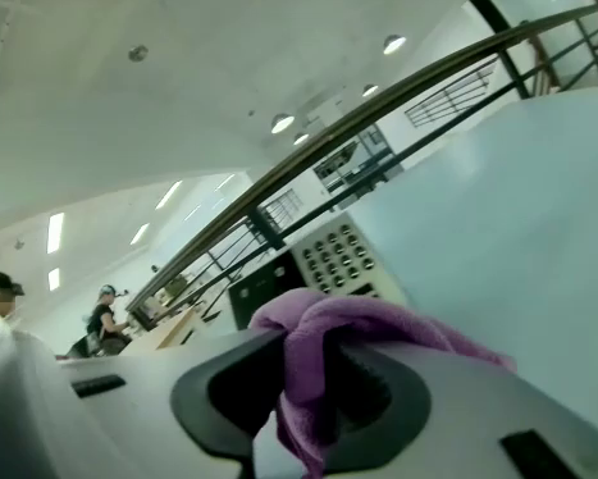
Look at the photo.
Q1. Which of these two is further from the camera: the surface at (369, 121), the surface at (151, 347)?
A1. the surface at (151, 347)

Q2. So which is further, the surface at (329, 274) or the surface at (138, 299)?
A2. the surface at (138, 299)

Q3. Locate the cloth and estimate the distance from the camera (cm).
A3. (339, 322), 9.4 centimetres

